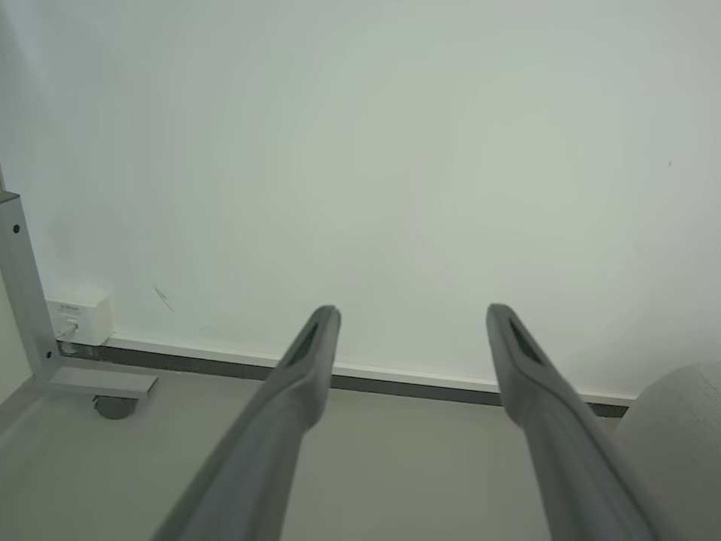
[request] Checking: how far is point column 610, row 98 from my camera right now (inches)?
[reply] About 21.6 inches from the camera.
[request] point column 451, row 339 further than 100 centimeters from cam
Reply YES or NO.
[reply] NO
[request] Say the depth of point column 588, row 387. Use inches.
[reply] 31.2 inches from the camera.
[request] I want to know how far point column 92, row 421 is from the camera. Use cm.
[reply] Roughly 65.9 centimeters.
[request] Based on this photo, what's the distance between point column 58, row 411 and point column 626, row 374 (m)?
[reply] Roughly 1.160 meters.
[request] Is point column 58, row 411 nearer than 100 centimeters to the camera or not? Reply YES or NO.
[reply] YES
